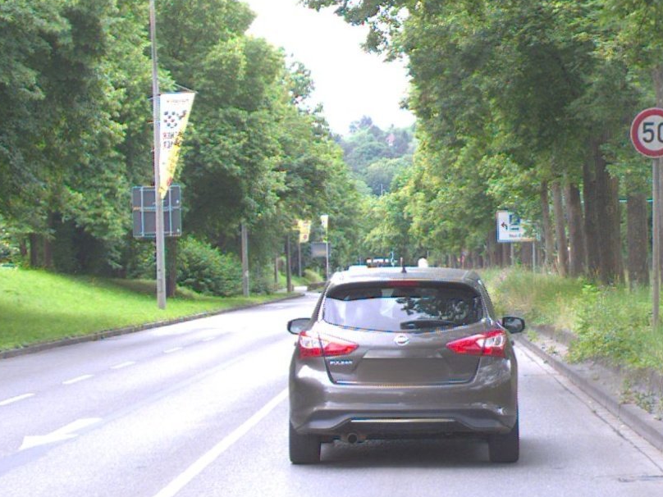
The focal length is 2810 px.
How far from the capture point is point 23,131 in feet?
198

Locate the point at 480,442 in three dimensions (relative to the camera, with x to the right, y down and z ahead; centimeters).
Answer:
(113, 145, 2119)

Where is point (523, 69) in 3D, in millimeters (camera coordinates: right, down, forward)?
(4091, -3792, 59703)

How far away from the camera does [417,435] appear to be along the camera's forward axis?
66.9 feet

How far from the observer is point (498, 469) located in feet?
69.6

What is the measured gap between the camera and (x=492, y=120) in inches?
2623

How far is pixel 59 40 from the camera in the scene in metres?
60.3

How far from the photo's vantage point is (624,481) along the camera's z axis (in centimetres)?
2003

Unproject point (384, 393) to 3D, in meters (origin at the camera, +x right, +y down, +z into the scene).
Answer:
(0.39, 1.05, 20.42)

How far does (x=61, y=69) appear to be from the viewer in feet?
200

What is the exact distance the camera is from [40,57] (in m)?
58.5

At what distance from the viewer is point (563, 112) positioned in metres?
71.7
